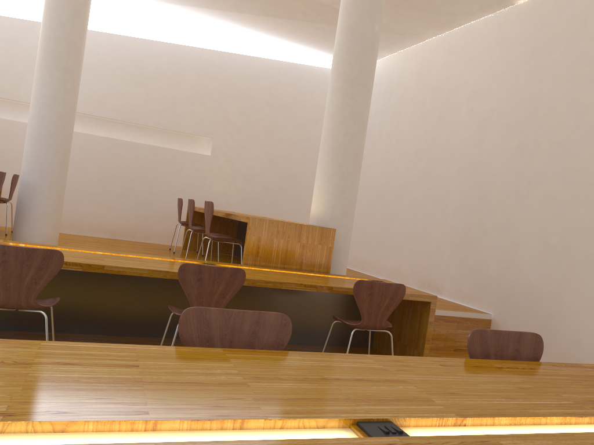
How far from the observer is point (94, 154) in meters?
7.02

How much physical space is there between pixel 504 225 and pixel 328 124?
1.96 meters

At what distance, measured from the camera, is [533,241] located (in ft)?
15.1

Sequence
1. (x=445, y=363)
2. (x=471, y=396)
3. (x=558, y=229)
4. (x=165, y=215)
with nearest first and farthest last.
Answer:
(x=471, y=396) < (x=445, y=363) < (x=558, y=229) < (x=165, y=215)

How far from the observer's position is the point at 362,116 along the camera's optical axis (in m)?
4.84

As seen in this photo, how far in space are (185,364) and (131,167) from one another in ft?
20.6

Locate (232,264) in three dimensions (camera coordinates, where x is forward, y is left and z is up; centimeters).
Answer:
(394, 50, -32)

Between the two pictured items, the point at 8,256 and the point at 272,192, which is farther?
the point at 272,192

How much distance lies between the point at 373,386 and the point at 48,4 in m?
5.24

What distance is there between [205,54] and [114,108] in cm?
152

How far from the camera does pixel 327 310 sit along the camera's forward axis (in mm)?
4293

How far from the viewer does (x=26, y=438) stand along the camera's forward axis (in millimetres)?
896

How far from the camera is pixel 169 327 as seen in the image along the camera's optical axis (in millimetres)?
3837

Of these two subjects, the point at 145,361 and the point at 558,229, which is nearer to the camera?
the point at 145,361

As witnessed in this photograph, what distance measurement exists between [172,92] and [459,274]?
15.2 ft

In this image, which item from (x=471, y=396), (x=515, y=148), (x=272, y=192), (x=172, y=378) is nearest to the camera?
(x=172, y=378)

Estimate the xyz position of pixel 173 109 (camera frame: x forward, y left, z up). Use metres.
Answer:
(7.35, 1.77, 1.61)

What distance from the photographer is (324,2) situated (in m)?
6.03

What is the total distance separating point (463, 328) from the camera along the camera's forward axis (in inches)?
191

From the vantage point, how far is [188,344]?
5.43ft

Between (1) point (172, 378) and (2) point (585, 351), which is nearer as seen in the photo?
(1) point (172, 378)

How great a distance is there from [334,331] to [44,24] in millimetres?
4112

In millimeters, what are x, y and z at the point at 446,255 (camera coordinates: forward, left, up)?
(5732, -1664, -372)
